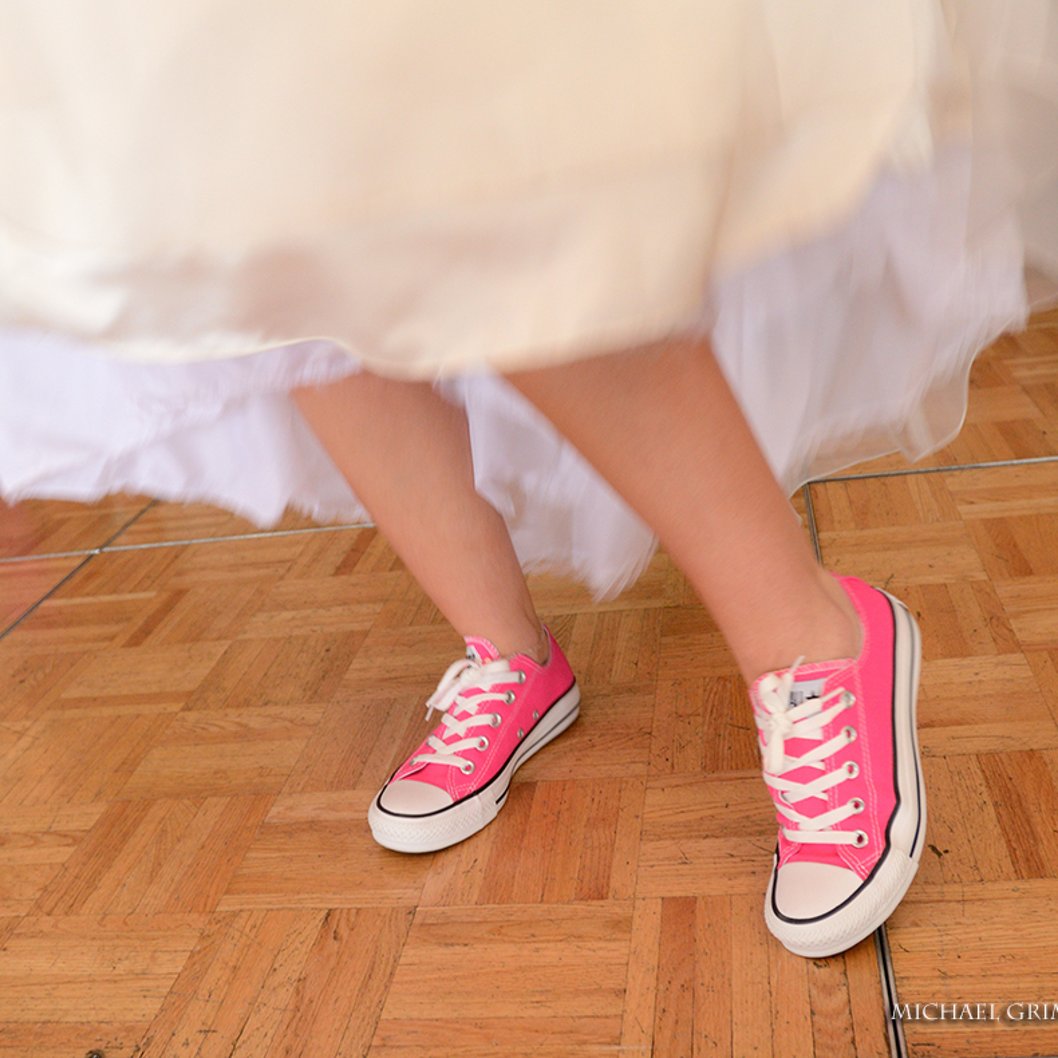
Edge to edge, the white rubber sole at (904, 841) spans 9.3 cm.
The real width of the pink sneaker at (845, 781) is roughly 9.9 cm.
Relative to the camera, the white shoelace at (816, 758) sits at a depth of 108.9 cm.
